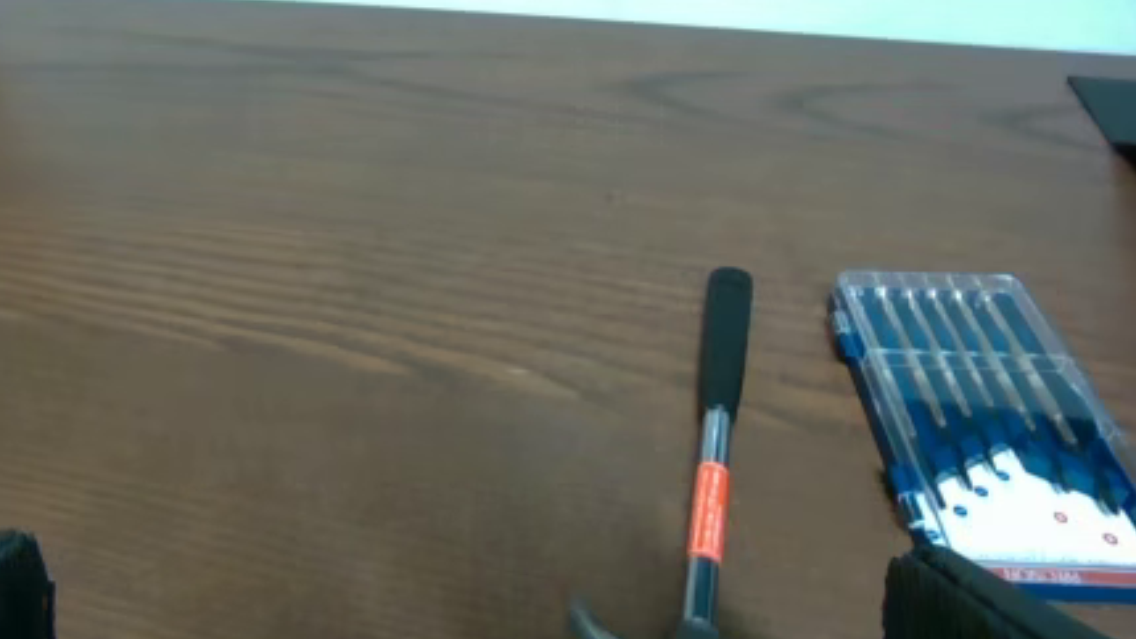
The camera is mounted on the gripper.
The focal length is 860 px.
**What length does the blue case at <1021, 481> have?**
Approx. 5.2 in.

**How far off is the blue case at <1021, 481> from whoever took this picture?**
Approx. 10.5 in.

